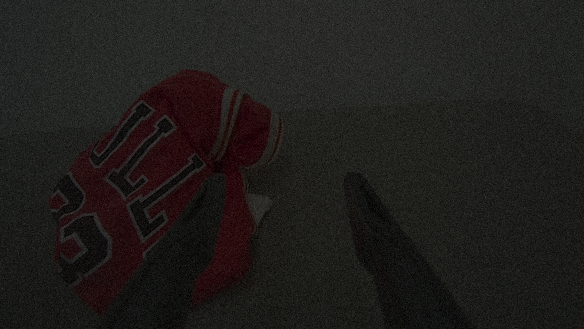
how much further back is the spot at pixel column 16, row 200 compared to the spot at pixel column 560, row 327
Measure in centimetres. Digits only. 16.4
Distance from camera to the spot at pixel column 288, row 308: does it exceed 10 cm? Yes
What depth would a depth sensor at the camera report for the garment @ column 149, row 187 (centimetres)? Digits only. 20.5
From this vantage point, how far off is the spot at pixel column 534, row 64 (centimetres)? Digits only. 59.8
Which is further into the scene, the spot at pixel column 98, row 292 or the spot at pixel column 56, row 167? spot at pixel column 56, row 167
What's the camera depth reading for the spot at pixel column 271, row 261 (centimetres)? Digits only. 23.6
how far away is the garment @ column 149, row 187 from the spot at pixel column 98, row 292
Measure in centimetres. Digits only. 8.0
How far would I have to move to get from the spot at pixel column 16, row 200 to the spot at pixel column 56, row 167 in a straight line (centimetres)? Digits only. 6.7
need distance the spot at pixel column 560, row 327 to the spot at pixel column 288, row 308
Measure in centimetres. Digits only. 17.4
